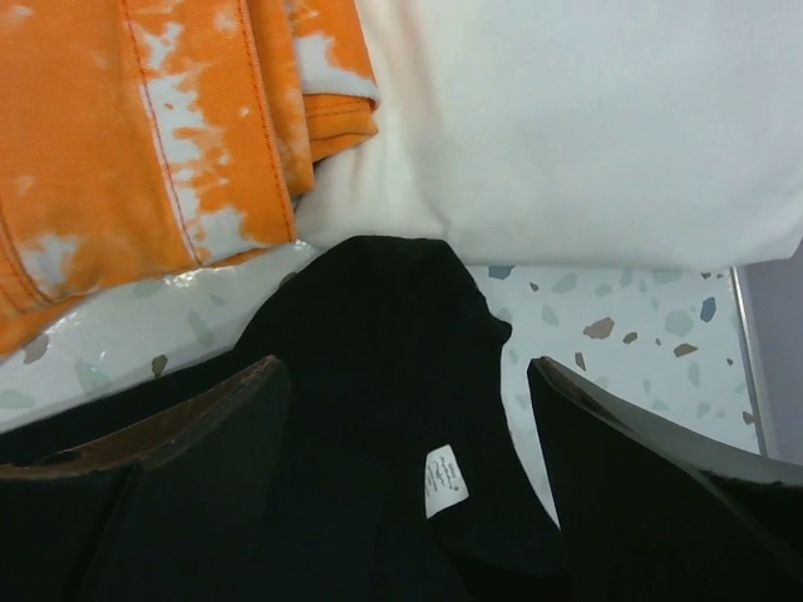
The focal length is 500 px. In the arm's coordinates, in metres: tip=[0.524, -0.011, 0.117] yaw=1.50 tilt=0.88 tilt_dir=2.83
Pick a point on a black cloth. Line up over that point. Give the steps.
Black cloth: at (364, 326)
Going straight down, the gripper lands at: (356, 340)
Offset right in the picture ~ 0.004 m
Offset up in the picture ~ 0.007 m
Picture right, in the arm's axes = (cos(yaw), sin(yaw)) = (cos(1.50), sin(1.50)) = (0.071, 0.997)
Picture up, in the arm's axes = (-sin(yaw), cos(yaw)) = (-0.997, 0.071)
Move = offset right * picture right + offset up * picture up = 0.004 * (0.071, 0.997) + 0.007 * (-0.997, 0.071) = (-0.007, 0.004) m
Target = tip + move = (0.524, -0.011) + (-0.007, 0.004) = (0.517, -0.007) m
Distance to move = sqrt((-0.007)**2 + 0.004**2) = 0.008 m
Lined up before the move (within 0.02 m)? 0.008 < 0.02, so yes
